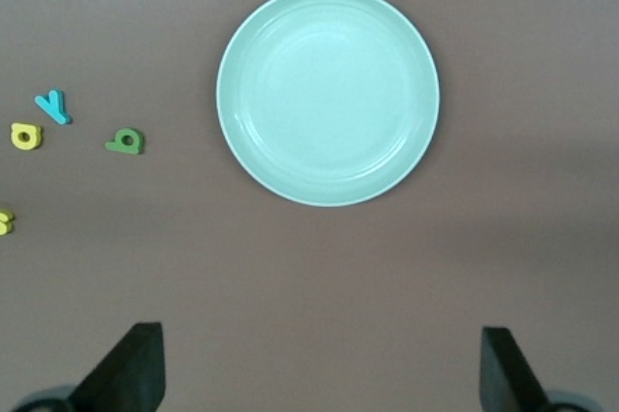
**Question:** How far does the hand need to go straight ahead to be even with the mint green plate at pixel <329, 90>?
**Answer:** The mint green plate at pixel <329, 90> is 34.9 centimeters ahead.

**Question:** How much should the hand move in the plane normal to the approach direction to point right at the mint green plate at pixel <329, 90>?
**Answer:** The in-plane displacement from the gripper axis to the mint green plate at pixel <329, 90> amounts to 1.7 centimeters left and 6.8 centimeters up.

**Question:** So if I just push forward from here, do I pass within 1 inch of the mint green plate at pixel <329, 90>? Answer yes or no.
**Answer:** No.

